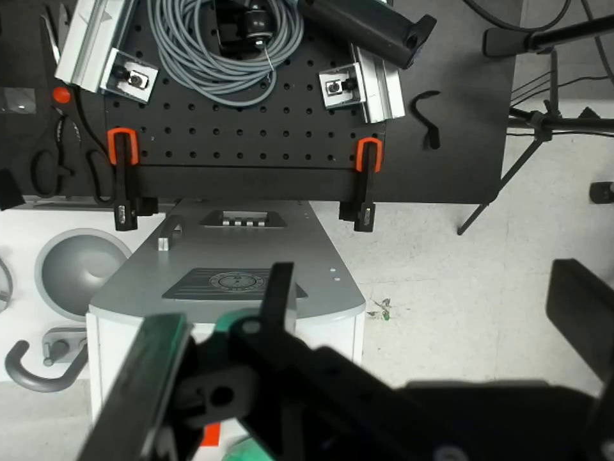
What depth would a depth sensor at the camera report for the spot at (385, 273)? No need to be exact.
132 centimetres.

Can you measure the spot at (96, 380) to the spot at (307, 236)? No need to be exact.
31 centimetres.

Depth estimate for the spot at (249, 391), please. No need to be exact.
12 centimetres.

The spot at (554, 317) — depth? No need to be exact.
15 centimetres.

Tell me the distance between the camera and the spot at (307, 236). No need to be exact.
65 centimetres.

How far into the scene is the spot at (73, 336), counting from the camera? No need to be exact.
81 centimetres.

camera to the spot at (80, 294) distance pls
No need to be exact.
83 centimetres.

Say how far the spot at (249, 391) is from the spot at (385, 273). No need to be exact.
123 centimetres.

